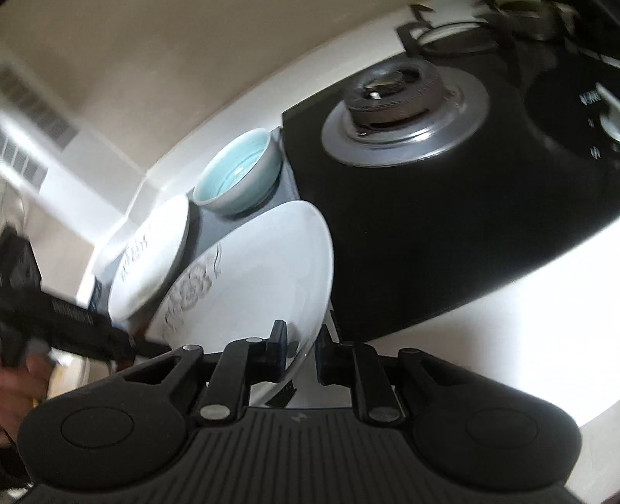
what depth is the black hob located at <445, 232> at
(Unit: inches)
7.2 inches
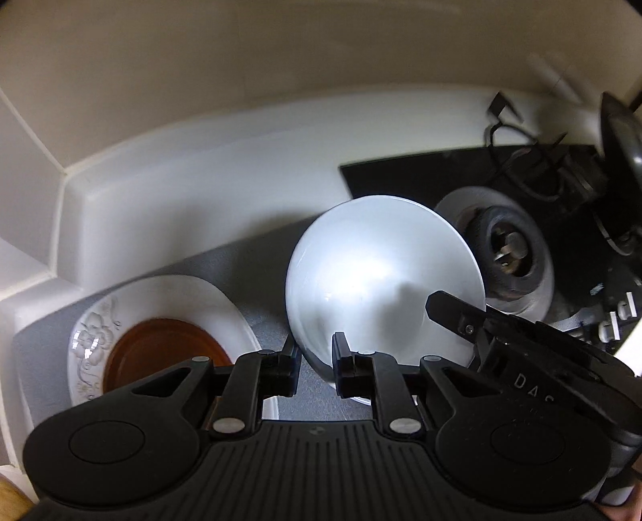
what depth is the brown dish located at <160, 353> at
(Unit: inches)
9.9 inches
